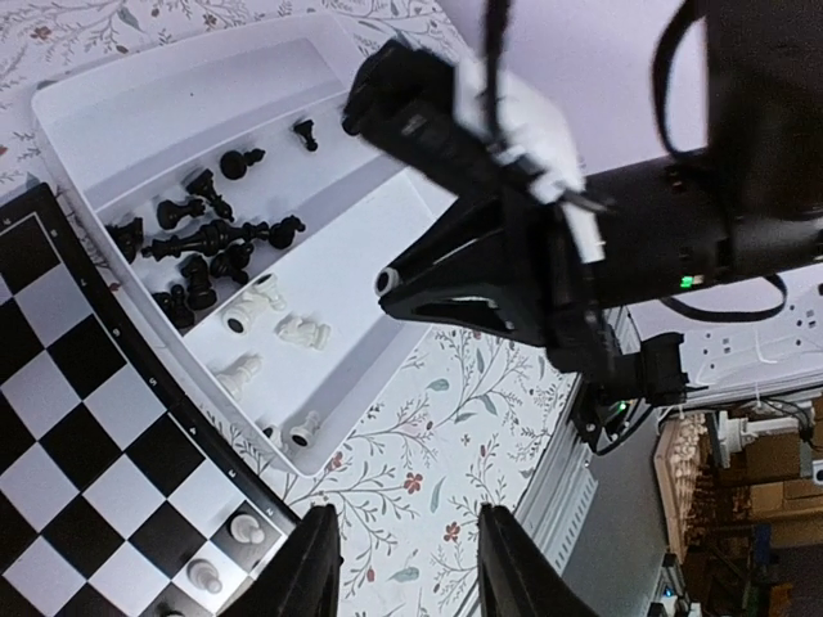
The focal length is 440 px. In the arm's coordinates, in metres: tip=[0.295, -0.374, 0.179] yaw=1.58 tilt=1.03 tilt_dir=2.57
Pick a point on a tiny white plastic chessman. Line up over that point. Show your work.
Tiny white plastic chessman: at (244, 527)
Spot straight below the gripper: (209, 476)
Error right in the picture: about 0.019 m
Error up in the picture: about -0.026 m
Picture right, in the arm's axes = (cos(yaw), sin(yaw)) = (cos(1.58), sin(1.58)) = (-0.009, 1.000)
Picture up, in the arm's axes = (-sin(yaw), cos(yaw)) = (-1.000, -0.009)
Move = error right * picture right + error up * picture up = 0.019 * (-0.009, 1.000) + (-0.026) * (-1.000, -0.009) = (0.026, 0.019) m
Target = tip + move = (0.295, -0.374) + (0.026, 0.019) = (0.321, -0.355) m
Distance to move = sqrt(0.026^2 + 0.019^2) = 0.032 m
Lined up to begin with (within 0.02 m)? 0.032 >= 0.02, so no
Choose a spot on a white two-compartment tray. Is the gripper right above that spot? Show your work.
White two-compartment tray: at (133, 125)
Spot straight below the gripper: (209, 476)
Error right in the picture: about -0.085 m
Error up in the picture: about 0.200 m
Picture right, in the arm's axes = (cos(yaw), sin(yaw)) = (cos(1.58), sin(1.58)) = (-0.009, 1.000)
Picture up, in the arm's axes = (-sin(yaw), cos(yaw)) = (-1.000, -0.009)
Move = error right * picture right + error up * picture up = -0.085 * (-0.009, 1.000) + 0.200 * (-1.000, -0.009) = (-0.199, -0.087) m
Target = tip + move = (0.295, -0.374) + (-0.199, -0.087) = (0.096, -0.461) m
Distance to move = sqrt((-0.199)^2 + (-0.087)^2) = 0.217 m
Lined up (within 0.02 m)? 0.217 >= 0.02, so no
